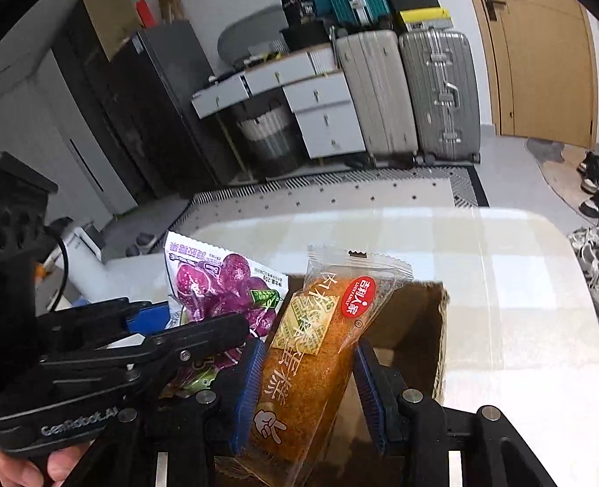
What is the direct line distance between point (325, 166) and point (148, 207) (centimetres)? 195.7 cm.
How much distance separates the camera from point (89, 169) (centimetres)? 241.9 cm.
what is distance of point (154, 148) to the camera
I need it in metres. 1.980 m.
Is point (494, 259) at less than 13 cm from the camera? Nope.
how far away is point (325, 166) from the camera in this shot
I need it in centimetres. 170.5 cm.
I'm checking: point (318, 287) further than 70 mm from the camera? Yep.
